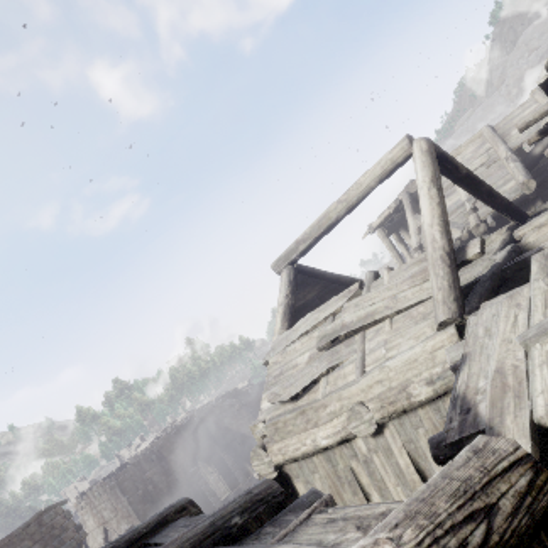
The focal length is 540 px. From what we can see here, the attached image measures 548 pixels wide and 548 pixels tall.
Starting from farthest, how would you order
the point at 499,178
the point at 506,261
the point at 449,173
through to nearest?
1. the point at 499,178
2. the point at 449,173
3. the point at 506,261

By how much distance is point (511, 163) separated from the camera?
19531 mm

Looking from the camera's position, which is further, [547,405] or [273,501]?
[547,405]

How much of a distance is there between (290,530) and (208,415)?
44663 millimetres

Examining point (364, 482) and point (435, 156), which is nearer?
point (364, 482)

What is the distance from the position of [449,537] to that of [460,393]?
4.37 metres

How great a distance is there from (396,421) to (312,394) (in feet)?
5.77

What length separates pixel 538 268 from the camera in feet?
22.5

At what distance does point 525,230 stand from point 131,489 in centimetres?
3389

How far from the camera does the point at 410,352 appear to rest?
8013 mm

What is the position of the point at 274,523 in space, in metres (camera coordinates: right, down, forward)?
(0.02, 1.65, 3.51)

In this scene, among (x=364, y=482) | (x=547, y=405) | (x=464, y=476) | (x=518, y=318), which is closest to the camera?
(x=464, y=476)

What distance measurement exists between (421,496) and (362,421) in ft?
22.7

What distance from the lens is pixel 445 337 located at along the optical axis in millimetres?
7618

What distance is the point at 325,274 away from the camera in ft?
48.9

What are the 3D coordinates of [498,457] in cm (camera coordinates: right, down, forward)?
(92, 75, 207)

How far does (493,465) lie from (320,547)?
96cm

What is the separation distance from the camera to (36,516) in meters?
26.8

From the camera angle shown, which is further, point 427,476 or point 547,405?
point 427,476

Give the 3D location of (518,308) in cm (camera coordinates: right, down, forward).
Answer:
(310, 45, 649)

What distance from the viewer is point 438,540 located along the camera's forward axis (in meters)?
1.78

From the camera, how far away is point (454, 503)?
1890 mm

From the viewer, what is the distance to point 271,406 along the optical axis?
1051cm
